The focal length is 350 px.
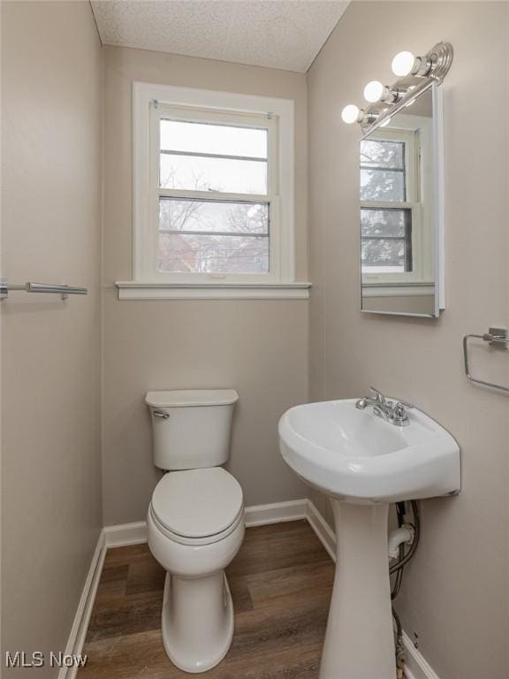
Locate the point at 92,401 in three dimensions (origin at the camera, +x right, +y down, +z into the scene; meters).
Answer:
(-0.74, 0.28, 1.62)

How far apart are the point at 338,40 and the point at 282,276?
112cm

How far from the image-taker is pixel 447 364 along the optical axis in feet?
3.43

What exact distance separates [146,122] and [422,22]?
1306 mm

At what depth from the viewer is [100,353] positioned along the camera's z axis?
5.87 feet

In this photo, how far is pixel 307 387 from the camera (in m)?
2.07

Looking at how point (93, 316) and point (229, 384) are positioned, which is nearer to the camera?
point (93, 316)

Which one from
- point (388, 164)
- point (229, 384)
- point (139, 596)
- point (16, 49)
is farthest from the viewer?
point (229, 384)

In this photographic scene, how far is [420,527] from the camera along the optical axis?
118 centimetres

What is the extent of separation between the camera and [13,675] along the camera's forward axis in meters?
0.80

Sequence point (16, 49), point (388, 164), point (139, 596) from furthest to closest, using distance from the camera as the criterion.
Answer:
point (139, 596), point (388, 164), point (16, 49)

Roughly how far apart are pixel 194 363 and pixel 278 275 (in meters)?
0.68

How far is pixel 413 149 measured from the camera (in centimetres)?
114

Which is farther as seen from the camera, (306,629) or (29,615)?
(306,629)

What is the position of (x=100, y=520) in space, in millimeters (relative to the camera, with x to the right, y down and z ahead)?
(-778, 912, 1791)

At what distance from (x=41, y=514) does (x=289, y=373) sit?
1356 millimetres

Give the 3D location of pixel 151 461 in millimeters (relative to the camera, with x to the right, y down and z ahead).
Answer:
(-549, 652, 1892)

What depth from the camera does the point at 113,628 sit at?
1379 mm

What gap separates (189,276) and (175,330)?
0.30 m

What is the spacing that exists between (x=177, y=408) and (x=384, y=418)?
3.12 ft

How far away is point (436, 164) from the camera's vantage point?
3.40 ft

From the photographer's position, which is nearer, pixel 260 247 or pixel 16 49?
pixel 16 49

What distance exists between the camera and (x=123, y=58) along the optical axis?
1792mm
